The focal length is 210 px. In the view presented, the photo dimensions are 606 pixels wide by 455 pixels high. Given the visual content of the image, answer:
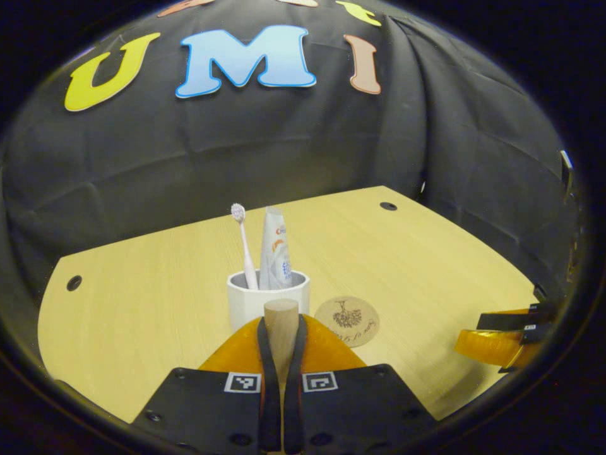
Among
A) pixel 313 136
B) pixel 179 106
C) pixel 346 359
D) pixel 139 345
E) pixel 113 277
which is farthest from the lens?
pixel 313 136

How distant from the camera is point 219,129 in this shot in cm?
45.2

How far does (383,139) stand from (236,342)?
2.659 feet

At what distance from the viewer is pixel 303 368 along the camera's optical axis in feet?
0.242

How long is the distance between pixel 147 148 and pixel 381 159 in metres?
0.794

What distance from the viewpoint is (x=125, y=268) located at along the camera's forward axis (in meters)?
0.318

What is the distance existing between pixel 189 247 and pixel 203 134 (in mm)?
341

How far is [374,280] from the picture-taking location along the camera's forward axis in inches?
13.19

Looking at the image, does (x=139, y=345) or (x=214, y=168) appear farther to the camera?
(x=214, y=168)

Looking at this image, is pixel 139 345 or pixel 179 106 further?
pixel 179 106

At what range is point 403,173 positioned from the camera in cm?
78.9

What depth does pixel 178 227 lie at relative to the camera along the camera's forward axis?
479mm

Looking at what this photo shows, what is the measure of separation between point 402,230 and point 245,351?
491mm

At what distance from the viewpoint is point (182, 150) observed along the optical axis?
43.4 cm

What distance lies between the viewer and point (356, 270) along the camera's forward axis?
0.355 m

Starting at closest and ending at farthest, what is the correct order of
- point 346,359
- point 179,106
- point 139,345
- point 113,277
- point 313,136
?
point 346,359 → point 139,345 → point 113,277 → point 179,106 → point 313,136

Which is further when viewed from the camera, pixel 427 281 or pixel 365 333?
pixel 427 281

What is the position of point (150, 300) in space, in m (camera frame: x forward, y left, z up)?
(0.263, 0.268, -0.150)

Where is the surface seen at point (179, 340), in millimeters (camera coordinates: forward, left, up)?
(209, 173, -190)

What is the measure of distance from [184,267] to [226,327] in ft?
0.585

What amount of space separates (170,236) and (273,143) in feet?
1.335

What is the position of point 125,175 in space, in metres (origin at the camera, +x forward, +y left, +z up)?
(0.384, 0.487, 0.171)

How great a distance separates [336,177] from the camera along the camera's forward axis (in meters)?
0.669
